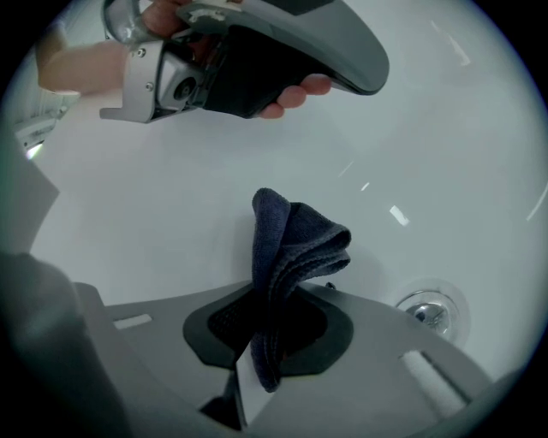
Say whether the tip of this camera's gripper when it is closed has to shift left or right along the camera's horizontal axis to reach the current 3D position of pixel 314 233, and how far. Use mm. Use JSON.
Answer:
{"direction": "right", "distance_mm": 38}

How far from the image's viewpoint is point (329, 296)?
0.068 metres

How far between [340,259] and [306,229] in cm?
3.5

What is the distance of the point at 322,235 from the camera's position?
0.304ft

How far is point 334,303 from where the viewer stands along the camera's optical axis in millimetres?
60

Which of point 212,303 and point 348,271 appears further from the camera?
point 348,271

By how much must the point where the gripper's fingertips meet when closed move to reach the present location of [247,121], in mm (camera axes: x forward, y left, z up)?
(50, 30, 190)

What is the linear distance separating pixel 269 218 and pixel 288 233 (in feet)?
0.065

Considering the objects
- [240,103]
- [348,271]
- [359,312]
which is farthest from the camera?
[348,271]

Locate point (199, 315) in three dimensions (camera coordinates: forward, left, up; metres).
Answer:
(0.050, 0.037, -0.048)

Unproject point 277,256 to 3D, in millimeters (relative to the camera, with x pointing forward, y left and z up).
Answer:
(84, -3, -25)

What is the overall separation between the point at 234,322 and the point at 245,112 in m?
0.142

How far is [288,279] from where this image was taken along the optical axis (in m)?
0.078

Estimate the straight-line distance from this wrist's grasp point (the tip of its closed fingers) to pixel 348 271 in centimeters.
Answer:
11.0

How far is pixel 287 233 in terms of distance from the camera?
9.9 cm

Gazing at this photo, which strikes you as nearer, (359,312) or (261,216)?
(359,312)

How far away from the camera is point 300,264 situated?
7.9 centimetres

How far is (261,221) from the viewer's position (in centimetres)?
9.3

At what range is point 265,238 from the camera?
0.288 ft

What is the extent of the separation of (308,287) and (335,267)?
28 mm

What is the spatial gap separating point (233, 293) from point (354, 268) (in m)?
0.150

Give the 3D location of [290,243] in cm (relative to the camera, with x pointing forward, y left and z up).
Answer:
(9.5, -1.2, -1.9)

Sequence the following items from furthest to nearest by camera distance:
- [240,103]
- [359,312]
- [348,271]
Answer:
[348,271] > [240,103] > [359,312]

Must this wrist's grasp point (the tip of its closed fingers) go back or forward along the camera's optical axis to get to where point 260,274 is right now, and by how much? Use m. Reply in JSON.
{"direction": "back", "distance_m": 0.025}

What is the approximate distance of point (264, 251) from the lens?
8.5 centimetres

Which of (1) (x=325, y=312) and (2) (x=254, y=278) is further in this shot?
(2) (x=254, y=278)

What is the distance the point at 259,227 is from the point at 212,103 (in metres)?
0.099
